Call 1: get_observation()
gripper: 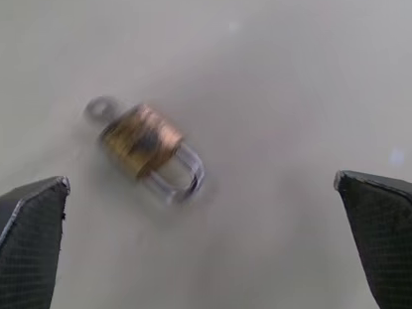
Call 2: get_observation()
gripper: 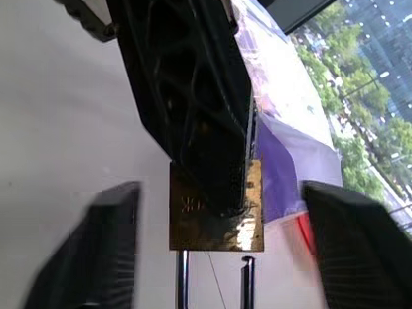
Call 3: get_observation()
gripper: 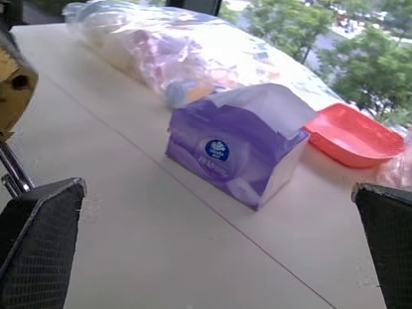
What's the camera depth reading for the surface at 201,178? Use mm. 382
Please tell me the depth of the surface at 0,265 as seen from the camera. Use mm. 58
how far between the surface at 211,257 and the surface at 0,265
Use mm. 267
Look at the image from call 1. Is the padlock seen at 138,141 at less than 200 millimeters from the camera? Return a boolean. True
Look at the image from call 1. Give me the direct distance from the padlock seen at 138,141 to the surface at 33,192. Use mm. 68
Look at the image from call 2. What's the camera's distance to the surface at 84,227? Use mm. 73
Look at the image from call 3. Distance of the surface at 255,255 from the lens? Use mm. 327
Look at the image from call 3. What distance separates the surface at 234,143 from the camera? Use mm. 344
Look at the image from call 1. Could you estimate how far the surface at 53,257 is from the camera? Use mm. 83
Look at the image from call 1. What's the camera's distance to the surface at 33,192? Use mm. 80
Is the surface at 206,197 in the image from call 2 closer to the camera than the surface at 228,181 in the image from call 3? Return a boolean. True
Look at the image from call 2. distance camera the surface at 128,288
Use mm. 80
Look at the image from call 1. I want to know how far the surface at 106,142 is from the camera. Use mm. 146
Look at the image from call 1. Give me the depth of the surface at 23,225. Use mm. 70
